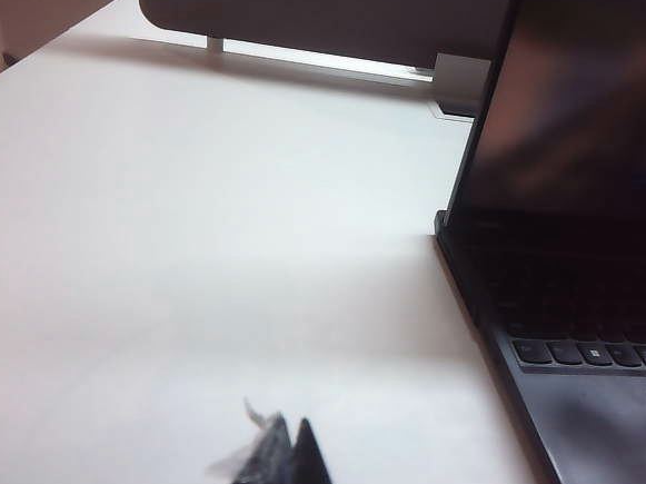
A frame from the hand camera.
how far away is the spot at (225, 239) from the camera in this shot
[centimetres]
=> It's 37.0 cm away.
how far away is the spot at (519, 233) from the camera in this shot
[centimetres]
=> It's 38.7 cm away.
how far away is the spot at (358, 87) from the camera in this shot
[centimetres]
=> It's 71.0 cm away.
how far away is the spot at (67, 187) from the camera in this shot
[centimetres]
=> It's 39.7 cm away.
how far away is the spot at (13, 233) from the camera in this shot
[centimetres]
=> It's 34.3 cm away.
